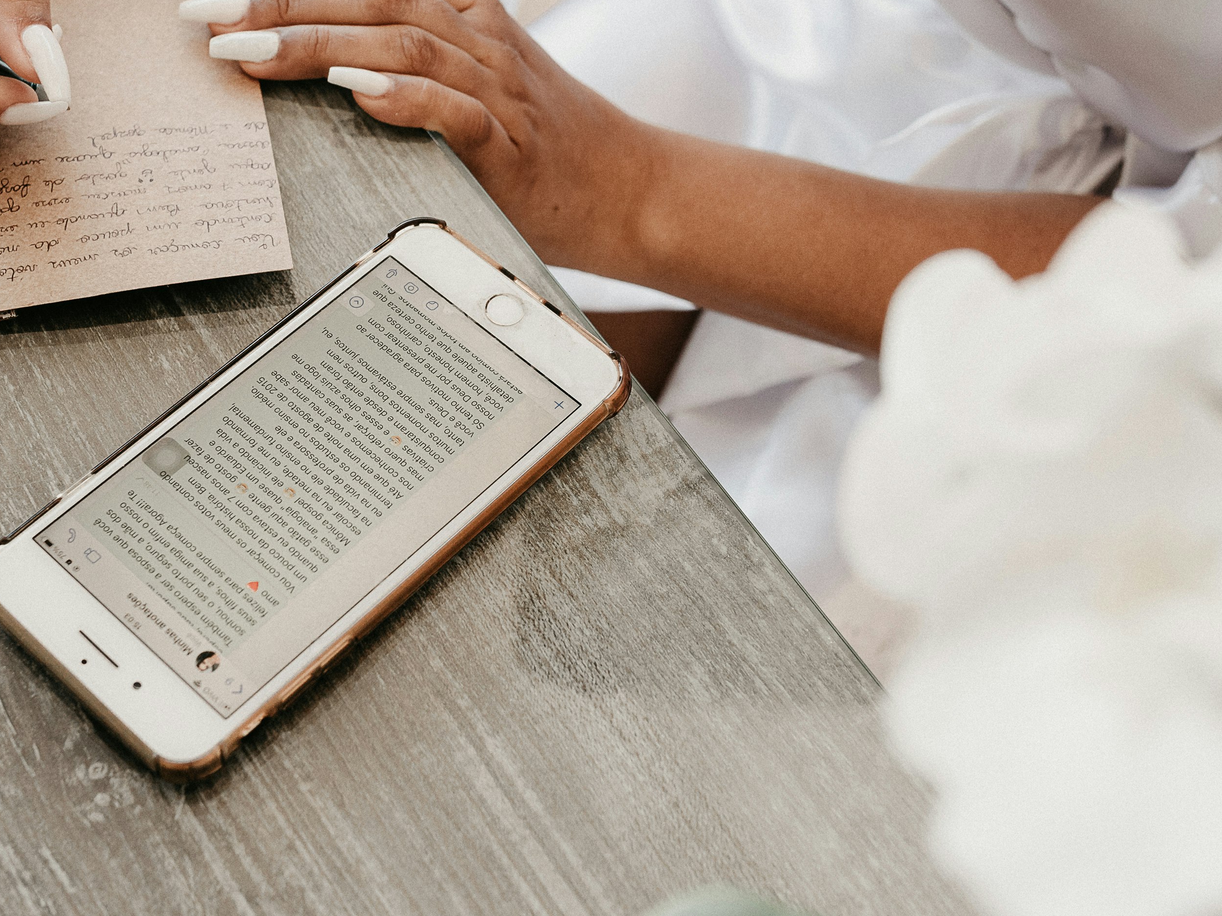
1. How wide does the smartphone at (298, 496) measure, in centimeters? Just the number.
5.9
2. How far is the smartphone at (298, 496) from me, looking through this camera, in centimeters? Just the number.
33.3
